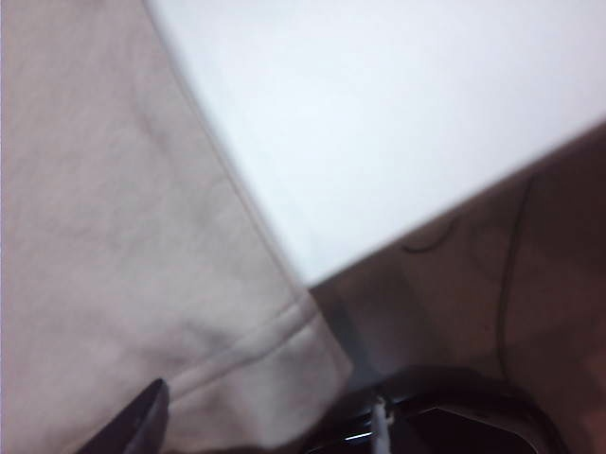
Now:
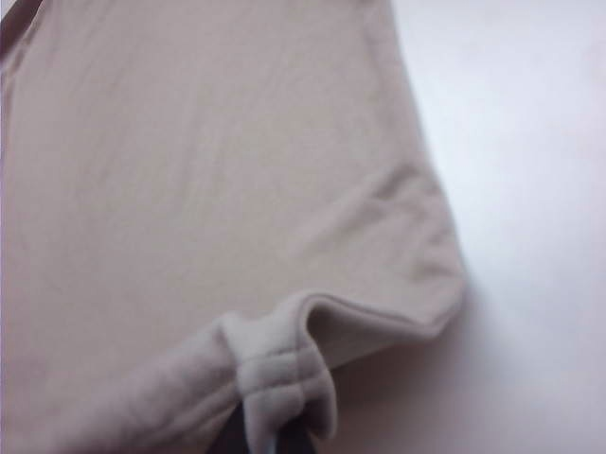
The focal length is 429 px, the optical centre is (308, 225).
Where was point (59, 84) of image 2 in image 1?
out of view
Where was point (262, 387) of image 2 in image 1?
moved
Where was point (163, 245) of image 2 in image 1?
out of view
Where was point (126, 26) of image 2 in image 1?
out of view
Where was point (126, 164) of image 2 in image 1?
out of view
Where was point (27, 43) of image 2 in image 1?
out of view
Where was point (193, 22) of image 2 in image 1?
out of view
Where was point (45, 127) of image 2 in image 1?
out of view
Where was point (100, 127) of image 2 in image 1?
out of view
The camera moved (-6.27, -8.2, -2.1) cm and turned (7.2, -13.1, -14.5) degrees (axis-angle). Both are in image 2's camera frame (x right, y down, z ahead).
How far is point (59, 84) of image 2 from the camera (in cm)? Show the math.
Same point in image 1: out of view, so can't triangulate
Depth by eye ~ 46.2 cm
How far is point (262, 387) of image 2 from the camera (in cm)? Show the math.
Same point in image 1: it moved, so can't triangulate
Depth by eye ~ 8.9 cm
